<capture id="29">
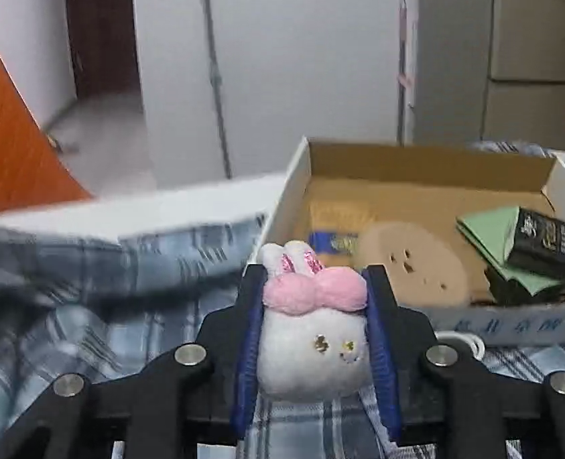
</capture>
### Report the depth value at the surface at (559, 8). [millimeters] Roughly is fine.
786 millimeters.

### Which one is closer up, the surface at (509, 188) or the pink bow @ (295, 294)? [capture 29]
The pink bow @ (295, 294).

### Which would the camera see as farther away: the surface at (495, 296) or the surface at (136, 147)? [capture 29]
The surface at (136, 147).

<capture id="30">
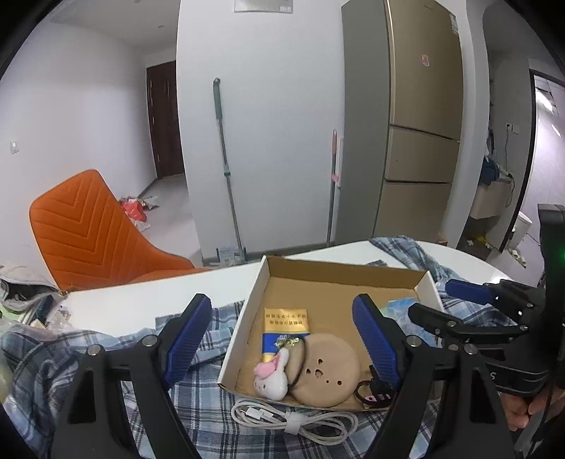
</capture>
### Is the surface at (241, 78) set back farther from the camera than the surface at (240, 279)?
Yes.

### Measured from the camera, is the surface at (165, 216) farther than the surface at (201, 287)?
Yes.

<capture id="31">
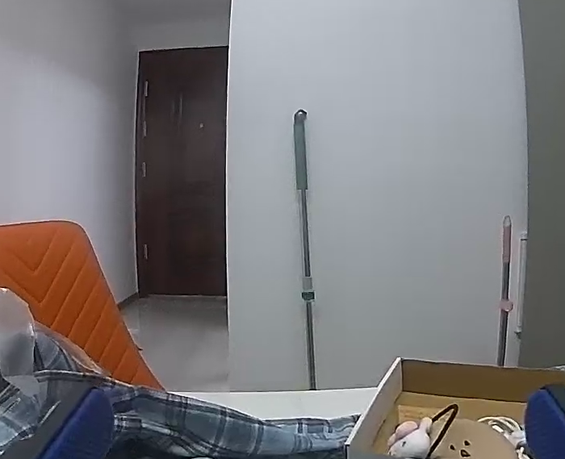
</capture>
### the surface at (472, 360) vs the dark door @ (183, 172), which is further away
The dark door @ (183, 172).

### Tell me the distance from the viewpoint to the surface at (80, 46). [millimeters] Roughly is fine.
3058 millimeters.

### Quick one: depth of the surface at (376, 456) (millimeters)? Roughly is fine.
332 millimeters.

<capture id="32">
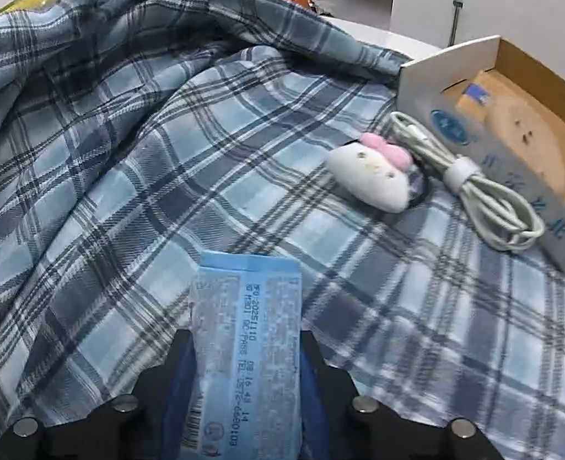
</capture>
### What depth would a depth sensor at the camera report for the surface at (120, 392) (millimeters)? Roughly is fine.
112 millimeters.

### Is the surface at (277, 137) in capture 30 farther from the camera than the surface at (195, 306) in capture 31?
No.

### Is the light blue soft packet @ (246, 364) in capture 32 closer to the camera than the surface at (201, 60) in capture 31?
Yes.

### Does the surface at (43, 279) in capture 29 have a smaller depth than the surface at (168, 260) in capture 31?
Yes.

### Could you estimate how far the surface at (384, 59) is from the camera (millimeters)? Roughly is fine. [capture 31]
1463 millimeters.

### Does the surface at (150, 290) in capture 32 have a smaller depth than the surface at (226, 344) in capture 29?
No.

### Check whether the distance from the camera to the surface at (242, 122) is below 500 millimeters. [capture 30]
No.

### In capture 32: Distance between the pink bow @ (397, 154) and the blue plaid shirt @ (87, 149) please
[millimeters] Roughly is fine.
177 millimeters.

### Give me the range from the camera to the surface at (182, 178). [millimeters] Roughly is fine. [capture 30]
3439 millimeters.

